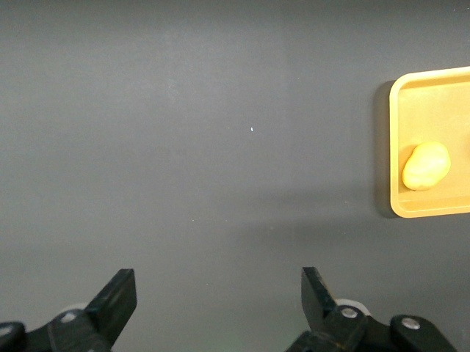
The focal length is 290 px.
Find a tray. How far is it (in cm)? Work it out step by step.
Pixel: (429, 102)
Edge pixels: (429, 71), (429, 215)
Size in pixels = 215 - 71 = 144 px
Physical size: about 25.9 cm
Distance from the camera = focal length * physical size / size in pixels = 290 * 25.9 / 144 = 52.2 cm
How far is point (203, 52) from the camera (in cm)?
51.5
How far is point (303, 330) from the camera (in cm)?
61.7
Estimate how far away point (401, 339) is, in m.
0.090
